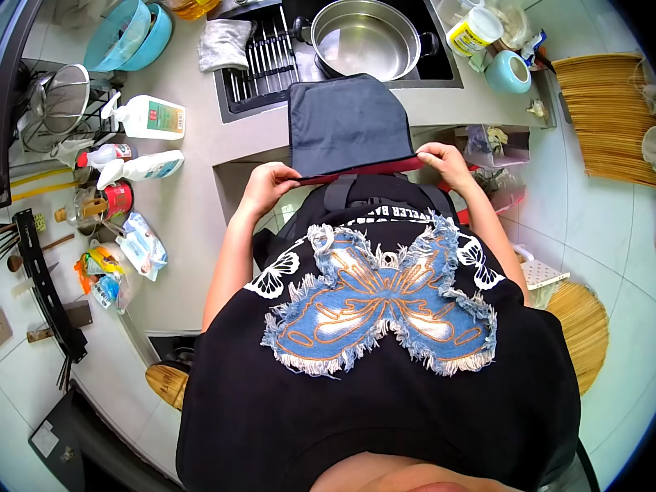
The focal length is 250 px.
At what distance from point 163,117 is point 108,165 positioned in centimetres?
18.5

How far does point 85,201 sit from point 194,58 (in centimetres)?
53.2

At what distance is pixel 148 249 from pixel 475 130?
107.8 cm

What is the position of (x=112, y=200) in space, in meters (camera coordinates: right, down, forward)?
(-0.610, -0.131, 0.514)

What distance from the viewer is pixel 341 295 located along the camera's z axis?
0.20m

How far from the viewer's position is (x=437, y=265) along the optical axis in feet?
0.62

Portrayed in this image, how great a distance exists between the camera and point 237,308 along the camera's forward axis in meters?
0.21

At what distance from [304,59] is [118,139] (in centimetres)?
76.1

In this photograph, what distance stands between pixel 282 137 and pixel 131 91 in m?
0.57

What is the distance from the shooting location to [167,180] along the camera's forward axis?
2.020 feet

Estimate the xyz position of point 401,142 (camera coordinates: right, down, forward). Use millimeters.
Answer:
(184, -252, 565)

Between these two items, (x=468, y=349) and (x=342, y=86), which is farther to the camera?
(x=342, y=86)

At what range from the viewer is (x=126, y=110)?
0.34m

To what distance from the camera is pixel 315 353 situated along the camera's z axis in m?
0.17

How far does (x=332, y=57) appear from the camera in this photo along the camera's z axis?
0.69 metres

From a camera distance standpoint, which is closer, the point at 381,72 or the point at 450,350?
the point at 450,350

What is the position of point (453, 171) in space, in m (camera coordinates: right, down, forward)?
(0.239, -0.137, 0.416)

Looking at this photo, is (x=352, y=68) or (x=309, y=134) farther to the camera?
(x=352, y=68)

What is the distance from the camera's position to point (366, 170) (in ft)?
1.61

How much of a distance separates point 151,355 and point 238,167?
0.88 metres

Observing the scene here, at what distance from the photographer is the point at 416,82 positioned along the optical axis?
1.749 ft
